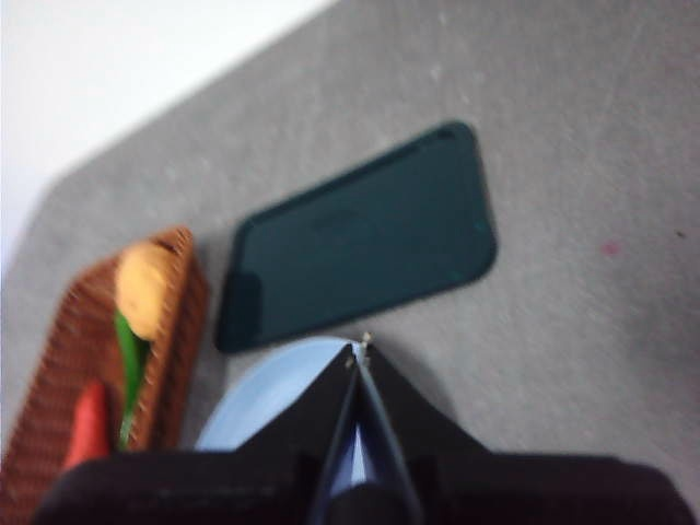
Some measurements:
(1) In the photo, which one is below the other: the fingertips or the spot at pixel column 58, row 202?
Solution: the fingertips
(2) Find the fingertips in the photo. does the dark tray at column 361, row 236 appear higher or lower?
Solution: higher
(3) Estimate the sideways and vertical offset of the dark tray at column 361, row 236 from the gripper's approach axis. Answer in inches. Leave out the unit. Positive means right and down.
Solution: (0.1, 2.4)
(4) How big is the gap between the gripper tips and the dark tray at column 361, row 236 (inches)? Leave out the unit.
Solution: 11.8
